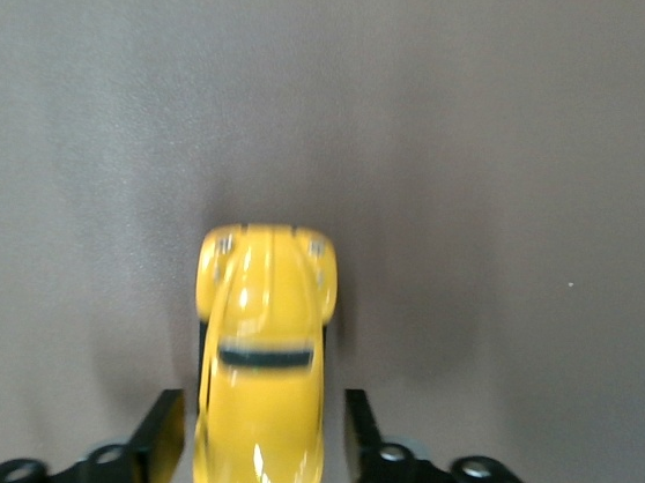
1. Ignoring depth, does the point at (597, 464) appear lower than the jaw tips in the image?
yes
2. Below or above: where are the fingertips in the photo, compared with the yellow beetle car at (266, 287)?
below
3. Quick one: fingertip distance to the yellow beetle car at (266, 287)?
5.8 centimeters
